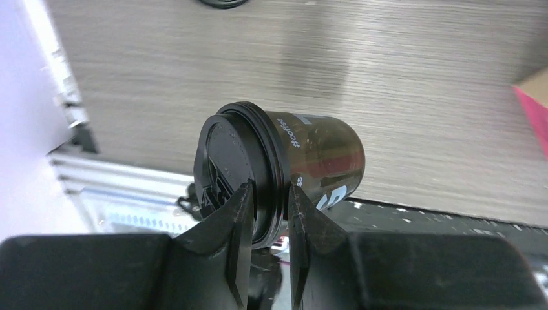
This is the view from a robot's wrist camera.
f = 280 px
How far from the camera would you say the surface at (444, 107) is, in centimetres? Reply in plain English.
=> The distance between the lens and the surface at (444, 107) is 27.5 cm.
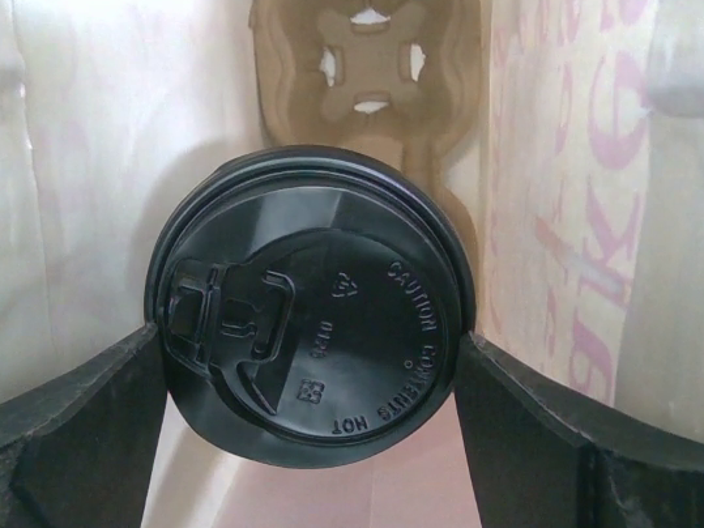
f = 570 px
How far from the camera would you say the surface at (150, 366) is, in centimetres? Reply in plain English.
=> The distance between the lens and the surface at (150, 366) is 12.7 cm.
